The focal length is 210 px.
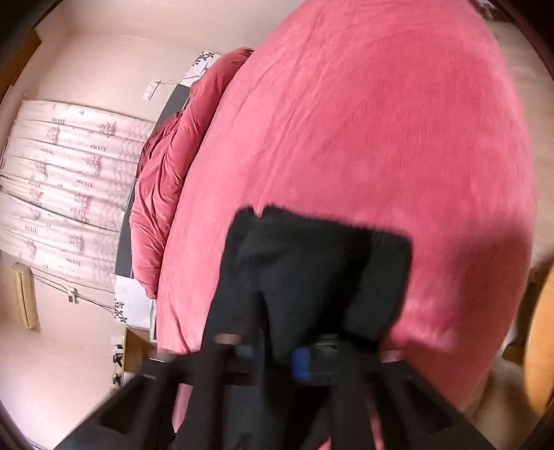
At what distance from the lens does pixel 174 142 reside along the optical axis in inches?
39.58

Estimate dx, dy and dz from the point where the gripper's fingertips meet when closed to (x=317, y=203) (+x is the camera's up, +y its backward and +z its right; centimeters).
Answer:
(6.5, -3.3, 3.2)

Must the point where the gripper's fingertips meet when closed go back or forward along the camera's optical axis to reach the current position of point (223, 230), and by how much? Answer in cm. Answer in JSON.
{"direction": "forward", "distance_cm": 18.4}

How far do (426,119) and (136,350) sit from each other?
2.63 meters

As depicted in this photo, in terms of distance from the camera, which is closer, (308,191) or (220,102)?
(308,191)

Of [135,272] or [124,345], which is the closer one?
[135,272]

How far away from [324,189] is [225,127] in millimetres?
492

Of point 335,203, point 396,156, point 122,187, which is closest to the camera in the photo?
point 396,156

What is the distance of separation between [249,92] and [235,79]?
1.792ft

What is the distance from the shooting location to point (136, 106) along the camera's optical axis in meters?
1.42

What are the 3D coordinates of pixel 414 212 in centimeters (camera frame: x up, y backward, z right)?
(1.5, -9.7, 7.6)

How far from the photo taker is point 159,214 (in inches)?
41.60

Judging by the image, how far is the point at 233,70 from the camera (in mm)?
957

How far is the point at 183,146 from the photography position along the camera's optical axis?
99.5cm

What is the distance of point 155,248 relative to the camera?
107.4cm

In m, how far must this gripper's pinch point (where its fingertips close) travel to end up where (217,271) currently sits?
0.19

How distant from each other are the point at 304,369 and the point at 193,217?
545mm

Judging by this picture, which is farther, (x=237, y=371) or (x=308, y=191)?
(x=308, y=191)

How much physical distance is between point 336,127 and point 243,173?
0.564ft

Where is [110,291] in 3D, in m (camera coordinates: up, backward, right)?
(-0.524, -1.635, -1.685)

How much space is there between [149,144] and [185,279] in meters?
1.67

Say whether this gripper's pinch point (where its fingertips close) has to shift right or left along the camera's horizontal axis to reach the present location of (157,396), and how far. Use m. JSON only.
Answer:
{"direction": "left", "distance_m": 0.040}

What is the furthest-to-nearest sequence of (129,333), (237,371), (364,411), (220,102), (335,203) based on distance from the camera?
(129,333)
(220,102)
(335,203)
(237,371)
(364,411)

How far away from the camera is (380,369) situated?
0.06 meters

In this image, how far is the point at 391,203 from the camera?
0.359 feet

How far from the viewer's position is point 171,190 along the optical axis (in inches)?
41.02

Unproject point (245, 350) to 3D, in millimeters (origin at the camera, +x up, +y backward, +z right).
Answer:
(-43, -74, -12)
